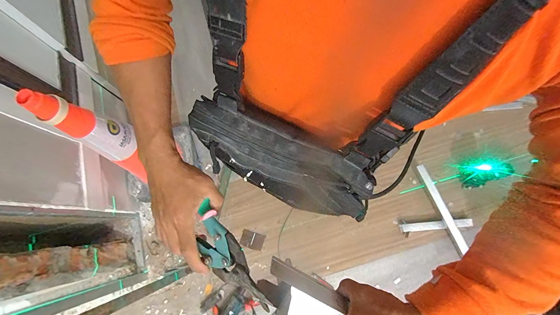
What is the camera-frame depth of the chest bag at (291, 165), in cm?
31.1
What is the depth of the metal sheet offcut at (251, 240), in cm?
134.2
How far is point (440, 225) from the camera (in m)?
1.29
